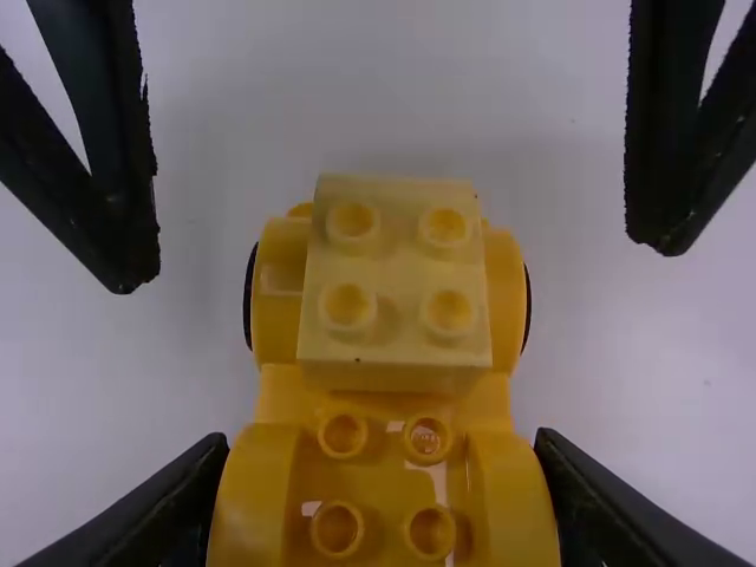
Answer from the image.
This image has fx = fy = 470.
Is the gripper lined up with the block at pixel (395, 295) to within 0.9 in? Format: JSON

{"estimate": false}

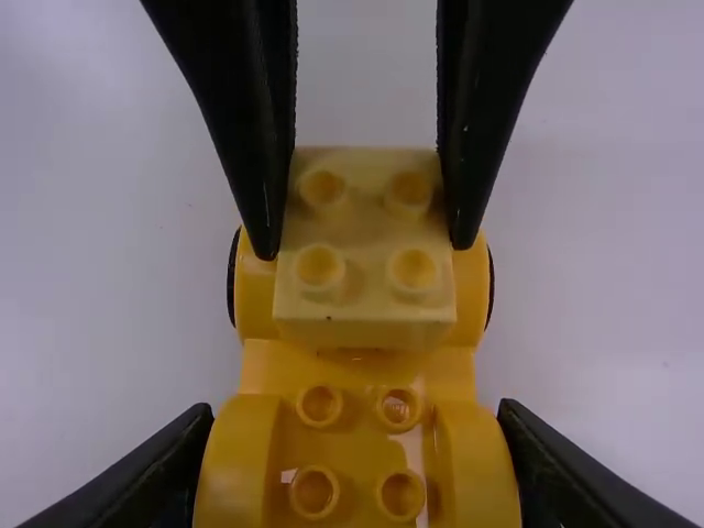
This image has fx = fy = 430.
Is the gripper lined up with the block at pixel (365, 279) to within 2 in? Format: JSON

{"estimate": true}

